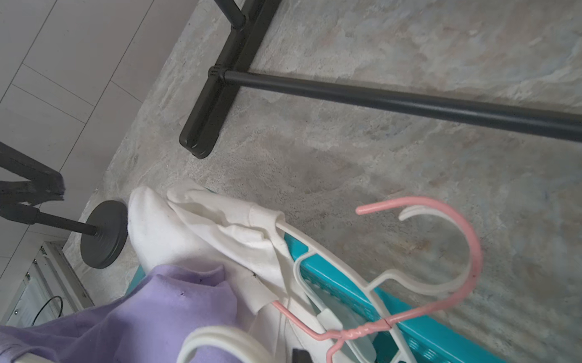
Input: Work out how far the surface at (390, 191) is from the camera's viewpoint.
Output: approximately 29.8 cm
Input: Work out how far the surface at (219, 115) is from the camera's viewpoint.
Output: approximately 43.8 cm
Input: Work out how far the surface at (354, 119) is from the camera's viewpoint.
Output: approximately 34.6 cm
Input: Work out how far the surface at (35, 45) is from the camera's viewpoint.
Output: approximately 48.5 cm
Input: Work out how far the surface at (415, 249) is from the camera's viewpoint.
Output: approximately 27.0 cm
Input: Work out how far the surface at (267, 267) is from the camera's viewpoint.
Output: approximately 20.2 cm
